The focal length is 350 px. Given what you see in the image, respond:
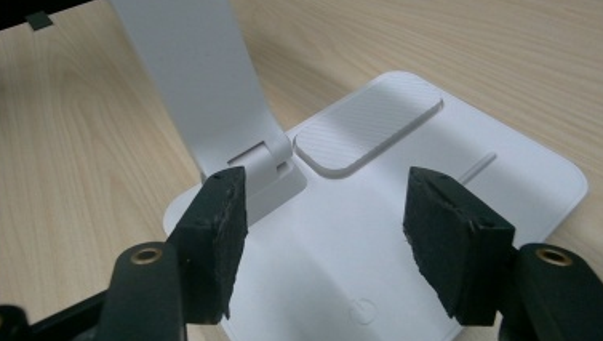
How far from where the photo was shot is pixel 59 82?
0.937ft

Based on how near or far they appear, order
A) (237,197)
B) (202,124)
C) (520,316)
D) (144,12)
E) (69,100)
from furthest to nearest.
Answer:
(69,100) → (202,124) → (144,12) → (237,197) → (520,316)

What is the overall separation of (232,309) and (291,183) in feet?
0.19

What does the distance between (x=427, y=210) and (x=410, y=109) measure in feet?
0.37

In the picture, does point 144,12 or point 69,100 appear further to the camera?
point 69,100

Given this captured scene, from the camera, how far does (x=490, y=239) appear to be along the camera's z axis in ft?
0.22

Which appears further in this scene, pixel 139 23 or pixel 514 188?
pixel 514 188

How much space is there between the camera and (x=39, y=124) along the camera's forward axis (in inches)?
9.82

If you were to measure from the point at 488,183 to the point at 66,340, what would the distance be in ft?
0.53

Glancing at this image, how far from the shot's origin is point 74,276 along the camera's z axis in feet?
0.54

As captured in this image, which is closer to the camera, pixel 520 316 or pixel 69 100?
pixel 520 316

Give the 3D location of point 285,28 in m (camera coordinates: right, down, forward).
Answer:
(-0.014, -0.127, 0.308)

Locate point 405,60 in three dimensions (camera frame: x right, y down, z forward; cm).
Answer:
(7.7, -8.2, 25.7)

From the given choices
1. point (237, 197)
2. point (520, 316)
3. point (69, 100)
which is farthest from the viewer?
point (69, 100)

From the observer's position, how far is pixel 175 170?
8.04 inches

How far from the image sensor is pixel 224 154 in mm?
135

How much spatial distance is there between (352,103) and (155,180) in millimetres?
122

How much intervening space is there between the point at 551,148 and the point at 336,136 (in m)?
0.12

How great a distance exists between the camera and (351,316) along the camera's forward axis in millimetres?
127

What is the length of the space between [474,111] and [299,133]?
9.5cm

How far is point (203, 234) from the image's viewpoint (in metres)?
0.07

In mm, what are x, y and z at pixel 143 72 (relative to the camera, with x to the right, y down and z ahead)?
(-131, -81, 283)

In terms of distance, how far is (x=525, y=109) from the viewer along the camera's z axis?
213 millimetres
